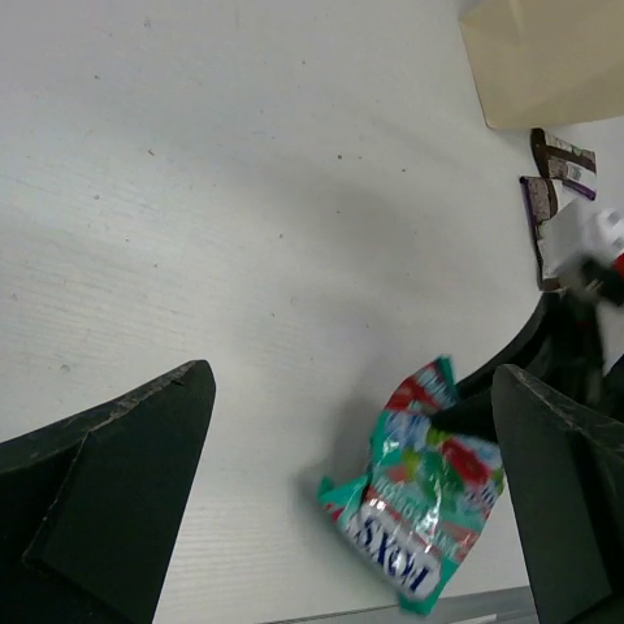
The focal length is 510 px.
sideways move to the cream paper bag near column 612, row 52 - right by 20.9 centimetres
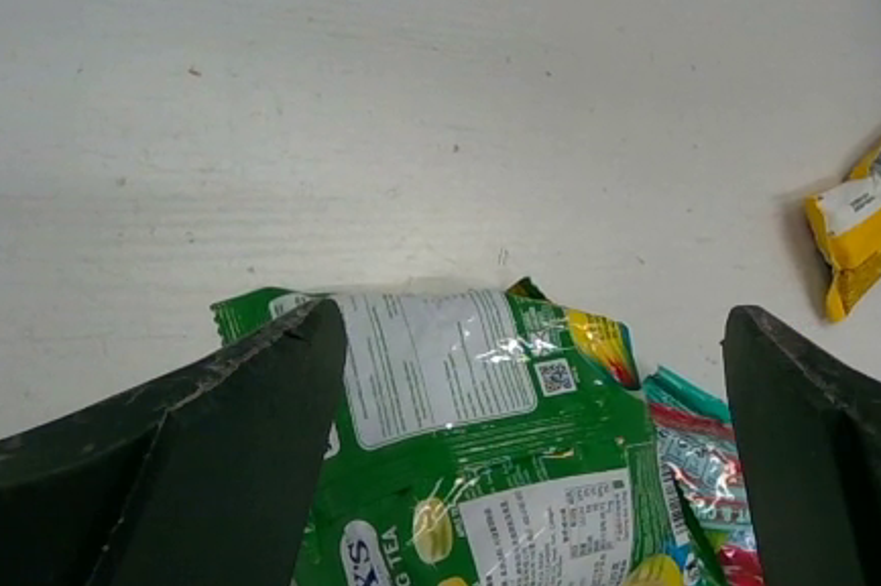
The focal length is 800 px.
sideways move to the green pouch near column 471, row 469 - left by 2.0 centimetres
